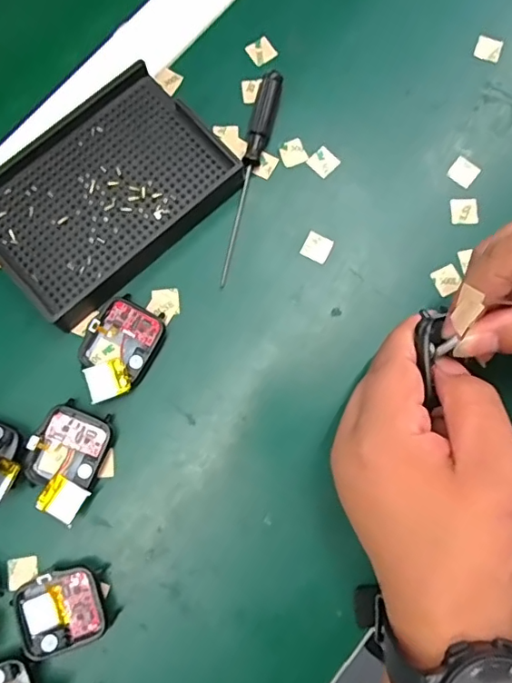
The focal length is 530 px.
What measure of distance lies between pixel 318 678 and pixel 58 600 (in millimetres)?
138

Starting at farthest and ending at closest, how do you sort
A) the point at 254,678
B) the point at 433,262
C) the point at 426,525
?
the point at 433,262, the point at 254,678, the point at 426,525

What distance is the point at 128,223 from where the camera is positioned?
11.69 inches

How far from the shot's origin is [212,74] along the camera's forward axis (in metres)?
0.328

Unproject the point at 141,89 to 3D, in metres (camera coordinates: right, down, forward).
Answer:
(-0.068, -0.149, 0.311)

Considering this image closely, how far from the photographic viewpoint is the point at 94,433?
0.930 ft

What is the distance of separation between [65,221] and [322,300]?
152 millimetres

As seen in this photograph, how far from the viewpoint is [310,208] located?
313 mm

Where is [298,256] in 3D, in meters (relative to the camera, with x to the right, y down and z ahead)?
(0.025, -0.050, 0.308)

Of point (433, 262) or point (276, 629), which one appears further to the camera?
point (433, 262)

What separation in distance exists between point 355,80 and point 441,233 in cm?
11.2

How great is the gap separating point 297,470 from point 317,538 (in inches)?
1.46

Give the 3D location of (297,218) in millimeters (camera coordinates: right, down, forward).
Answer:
(24, -73, 311)

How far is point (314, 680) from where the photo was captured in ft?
0.880

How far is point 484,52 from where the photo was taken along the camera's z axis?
330 millimetres

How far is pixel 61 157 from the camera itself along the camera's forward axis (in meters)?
0.304

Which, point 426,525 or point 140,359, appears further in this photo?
point 140,359

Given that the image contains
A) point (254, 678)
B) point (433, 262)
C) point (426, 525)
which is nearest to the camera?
point (426, 525)

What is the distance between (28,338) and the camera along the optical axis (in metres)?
0.303

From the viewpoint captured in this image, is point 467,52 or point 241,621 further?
point 467,52

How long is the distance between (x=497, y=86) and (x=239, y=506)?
29.7 centimetres

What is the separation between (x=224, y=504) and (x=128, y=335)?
10.6 cm

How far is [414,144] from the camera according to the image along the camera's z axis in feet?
1.054
